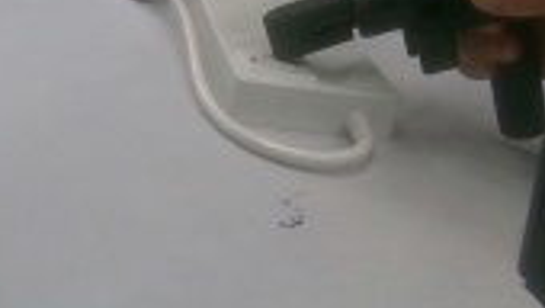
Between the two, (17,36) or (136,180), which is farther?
(17,36)

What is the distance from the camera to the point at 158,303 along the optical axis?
22.4cm

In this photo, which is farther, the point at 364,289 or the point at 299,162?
the point at 299,162

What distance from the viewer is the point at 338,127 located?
14.18 inches

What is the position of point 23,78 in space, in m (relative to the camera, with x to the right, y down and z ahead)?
(-0.122, -0.037, 0.326)

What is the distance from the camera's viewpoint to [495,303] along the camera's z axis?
0.280m

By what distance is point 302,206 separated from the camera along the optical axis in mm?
299

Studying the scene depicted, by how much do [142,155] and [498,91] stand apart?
18.4 centimetres

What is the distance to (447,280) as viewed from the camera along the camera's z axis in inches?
11.15

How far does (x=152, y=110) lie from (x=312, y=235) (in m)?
0.104

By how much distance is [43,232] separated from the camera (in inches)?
9.26

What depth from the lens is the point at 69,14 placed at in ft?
1.350

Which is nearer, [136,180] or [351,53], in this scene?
[136,180]

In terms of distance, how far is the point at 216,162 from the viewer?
310 millimetres

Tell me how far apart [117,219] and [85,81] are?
114 mm

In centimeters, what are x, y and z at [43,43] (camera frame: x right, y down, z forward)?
(-12.6, -6.1, 36.6)

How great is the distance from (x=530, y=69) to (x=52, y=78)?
0.233 meters
